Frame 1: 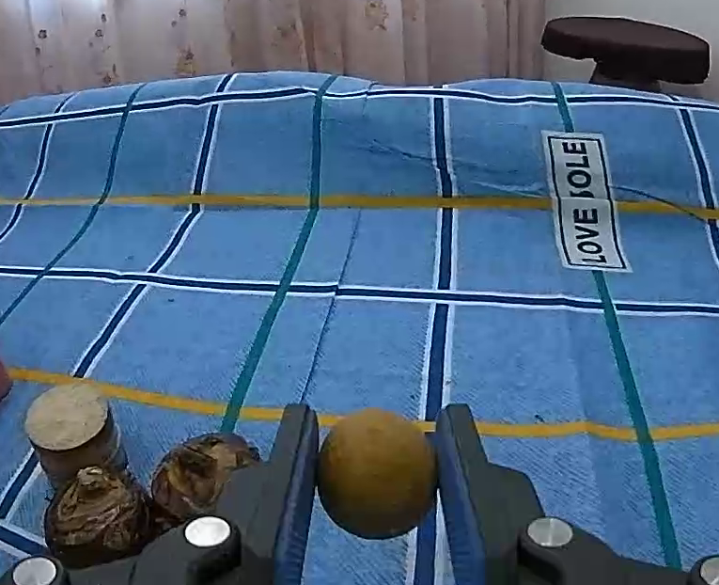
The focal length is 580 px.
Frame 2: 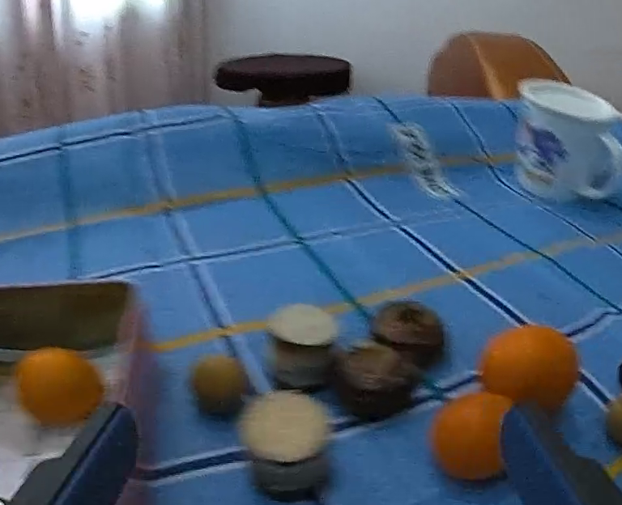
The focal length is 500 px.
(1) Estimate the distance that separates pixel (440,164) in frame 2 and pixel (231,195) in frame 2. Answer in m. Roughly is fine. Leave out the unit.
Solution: 0.20
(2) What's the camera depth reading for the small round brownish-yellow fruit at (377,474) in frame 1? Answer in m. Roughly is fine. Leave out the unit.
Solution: 0.11
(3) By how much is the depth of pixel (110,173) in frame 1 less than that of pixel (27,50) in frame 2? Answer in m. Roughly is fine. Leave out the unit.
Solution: 0.77
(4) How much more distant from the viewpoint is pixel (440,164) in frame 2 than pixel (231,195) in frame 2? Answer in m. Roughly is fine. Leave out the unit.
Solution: 0.06
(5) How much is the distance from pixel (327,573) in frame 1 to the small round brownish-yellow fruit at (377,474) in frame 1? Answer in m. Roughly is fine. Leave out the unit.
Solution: 0.07
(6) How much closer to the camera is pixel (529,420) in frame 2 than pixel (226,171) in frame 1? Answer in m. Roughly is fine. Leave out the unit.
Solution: 0.26
